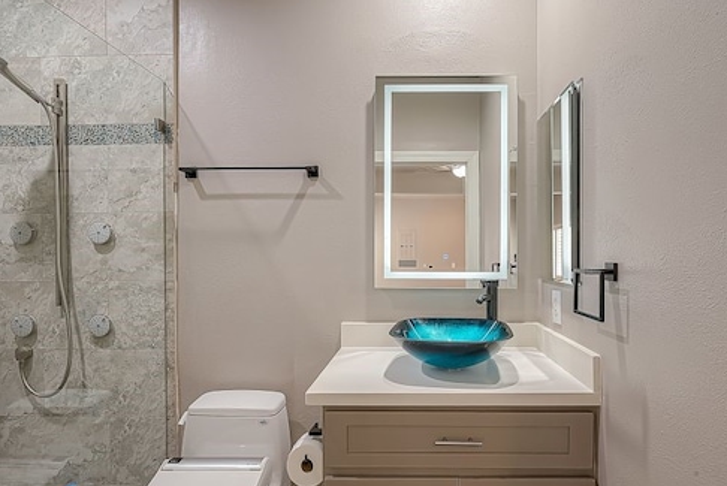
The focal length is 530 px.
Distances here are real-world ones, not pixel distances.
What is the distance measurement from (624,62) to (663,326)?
25.2 inches

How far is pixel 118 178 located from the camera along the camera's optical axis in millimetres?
2073

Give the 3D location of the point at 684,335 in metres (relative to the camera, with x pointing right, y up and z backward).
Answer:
(0.61, -0.18, -0.97)

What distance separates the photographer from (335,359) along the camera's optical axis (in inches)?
75.3

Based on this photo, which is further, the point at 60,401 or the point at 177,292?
the point at 177,292

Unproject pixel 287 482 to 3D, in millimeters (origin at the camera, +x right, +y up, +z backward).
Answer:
(-277, -890, -2021)

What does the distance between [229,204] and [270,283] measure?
1.18ft

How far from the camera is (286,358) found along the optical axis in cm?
215

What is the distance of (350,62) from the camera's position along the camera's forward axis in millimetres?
2100

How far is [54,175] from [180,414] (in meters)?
1.03

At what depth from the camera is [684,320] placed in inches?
38.3

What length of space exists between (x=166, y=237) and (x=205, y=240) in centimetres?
15

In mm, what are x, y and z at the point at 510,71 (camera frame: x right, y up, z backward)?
(595, 694, -2057)

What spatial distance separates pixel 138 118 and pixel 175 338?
0.88 metres

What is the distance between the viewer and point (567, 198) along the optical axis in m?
1.63

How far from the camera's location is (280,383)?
2155 millimetres

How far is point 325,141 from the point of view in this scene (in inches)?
83.5

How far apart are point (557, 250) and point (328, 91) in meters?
1.08

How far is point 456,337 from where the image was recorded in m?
1.98
